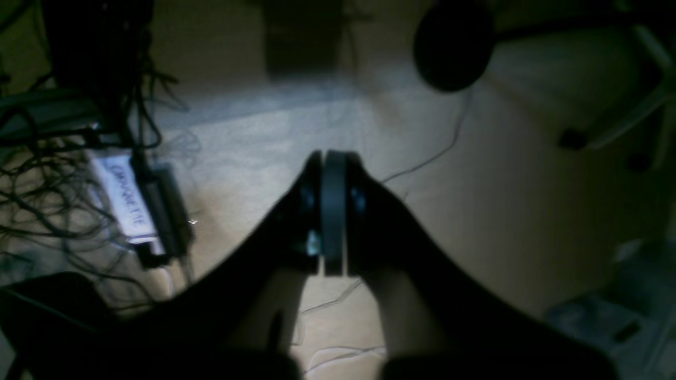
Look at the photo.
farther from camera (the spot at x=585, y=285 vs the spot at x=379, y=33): The spot at x=585, y=285.
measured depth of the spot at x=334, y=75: 200 millimeters.
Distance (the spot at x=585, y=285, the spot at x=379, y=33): 356 millimeters.
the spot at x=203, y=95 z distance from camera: 189 millimeters.
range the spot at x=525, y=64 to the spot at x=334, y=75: 146 millimeters.
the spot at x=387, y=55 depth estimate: 201 millimeters.
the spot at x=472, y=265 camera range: 275 millimeters.
